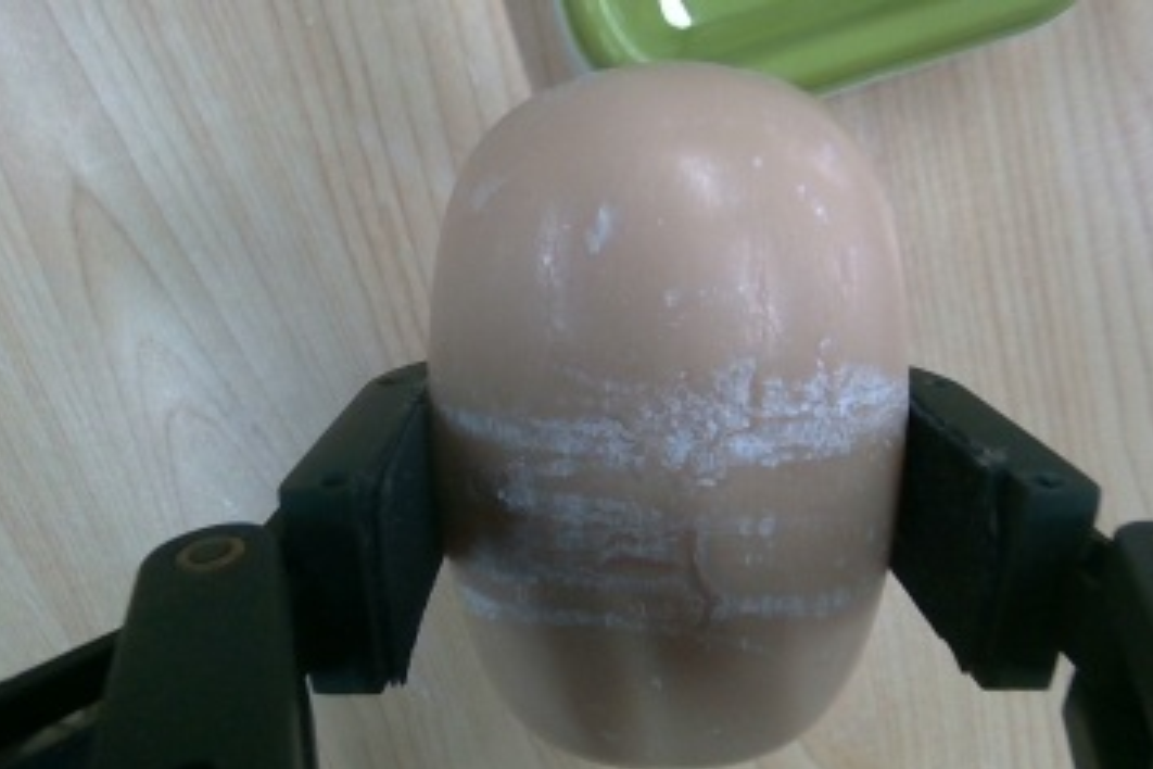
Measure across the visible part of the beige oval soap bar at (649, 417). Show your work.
True size ≈ 5.0 cm
Opposite edges: (434, 417), (903, 417)
Apparent size = 903 - 434 = 469 px
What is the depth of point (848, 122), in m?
0.144
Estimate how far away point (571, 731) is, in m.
0.078
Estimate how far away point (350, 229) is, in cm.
14.1
